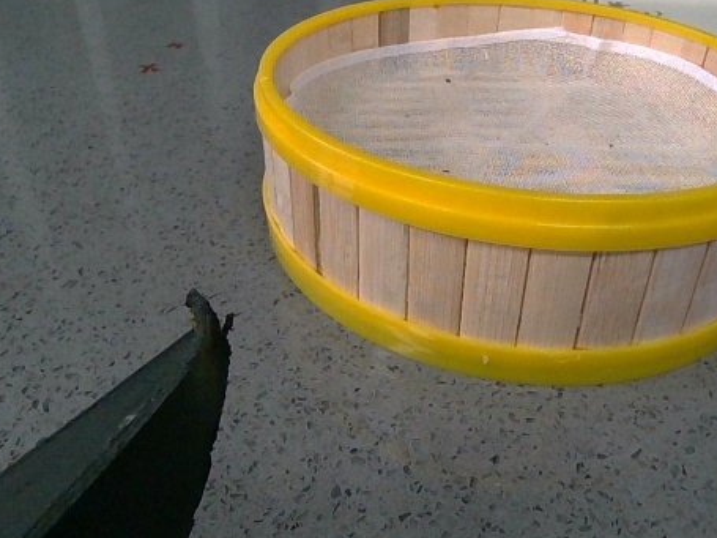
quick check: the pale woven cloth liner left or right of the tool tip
right
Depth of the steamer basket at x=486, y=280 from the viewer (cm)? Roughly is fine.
18 cm
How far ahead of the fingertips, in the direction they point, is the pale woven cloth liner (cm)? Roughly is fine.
22 cm
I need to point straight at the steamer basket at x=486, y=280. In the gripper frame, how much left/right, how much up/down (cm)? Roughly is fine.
right: 1 cm and down: 4 cm
